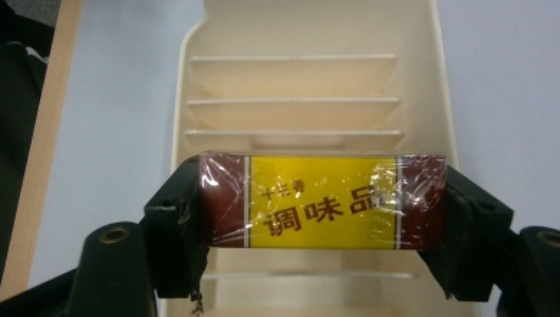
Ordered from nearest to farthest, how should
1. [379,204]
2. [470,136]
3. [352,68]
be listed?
[379,204], [352,68], [470,136]

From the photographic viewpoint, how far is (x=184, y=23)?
263 mm

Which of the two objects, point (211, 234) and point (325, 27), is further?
point (325, 27)

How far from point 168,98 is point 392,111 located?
0.554 ft

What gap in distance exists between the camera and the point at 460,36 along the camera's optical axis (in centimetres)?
26.0

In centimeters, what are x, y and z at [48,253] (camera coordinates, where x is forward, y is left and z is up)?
(22.1, 16.6, -6.8)

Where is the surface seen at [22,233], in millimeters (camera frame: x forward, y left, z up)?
(237, 198, -57)

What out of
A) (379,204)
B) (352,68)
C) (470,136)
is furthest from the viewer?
(470,136)

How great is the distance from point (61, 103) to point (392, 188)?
280 mm

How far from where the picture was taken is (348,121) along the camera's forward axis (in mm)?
186

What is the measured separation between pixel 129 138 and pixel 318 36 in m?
0.16

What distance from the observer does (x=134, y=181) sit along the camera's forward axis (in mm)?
233

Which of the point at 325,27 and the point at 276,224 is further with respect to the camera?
the point at 325,27

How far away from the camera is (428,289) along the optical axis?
157 mm

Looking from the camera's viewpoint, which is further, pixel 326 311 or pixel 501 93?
pixel 501 93

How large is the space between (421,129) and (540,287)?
12.0cm

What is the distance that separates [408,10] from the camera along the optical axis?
0.561 ft

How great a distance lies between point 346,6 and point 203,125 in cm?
11.2

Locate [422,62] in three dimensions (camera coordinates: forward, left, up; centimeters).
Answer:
(16.2, -7.4, 5.0)

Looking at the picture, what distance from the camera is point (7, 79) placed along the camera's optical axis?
29.6 centimetres

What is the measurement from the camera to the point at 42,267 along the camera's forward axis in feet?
0.72

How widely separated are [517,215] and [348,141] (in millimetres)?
150

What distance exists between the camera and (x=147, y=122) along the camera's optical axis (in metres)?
0.24
